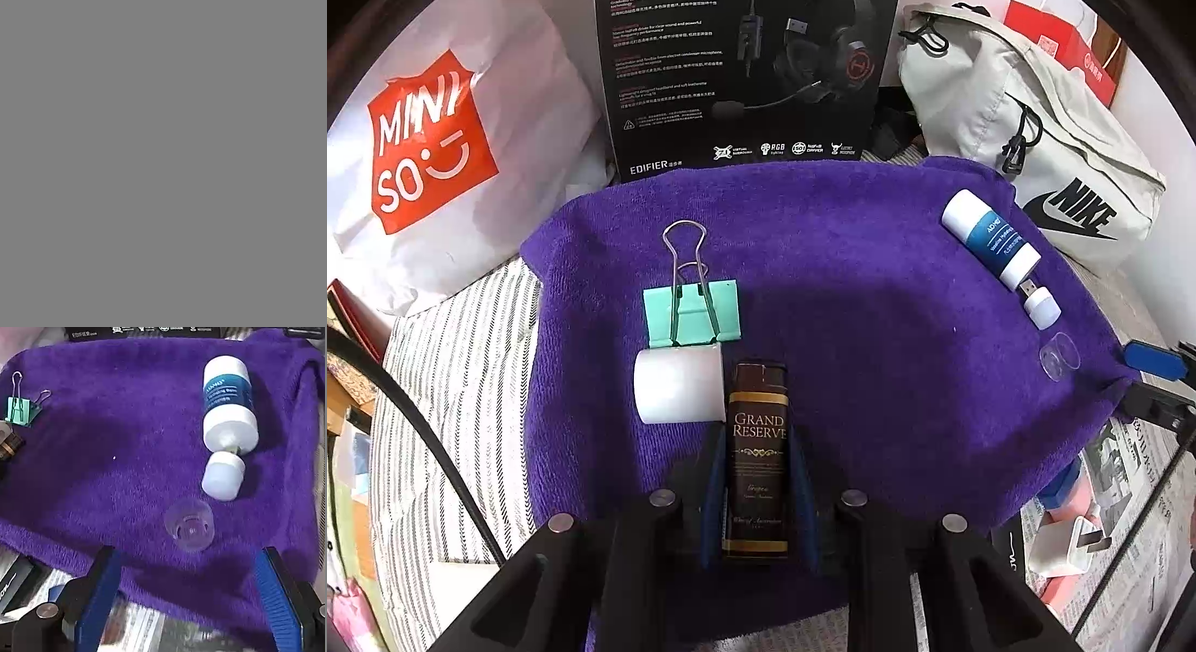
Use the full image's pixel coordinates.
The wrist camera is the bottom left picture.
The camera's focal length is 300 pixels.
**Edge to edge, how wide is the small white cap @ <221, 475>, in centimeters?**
Approximately 2.3 cm

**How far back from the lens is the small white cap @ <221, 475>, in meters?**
Approximately 0.174 m

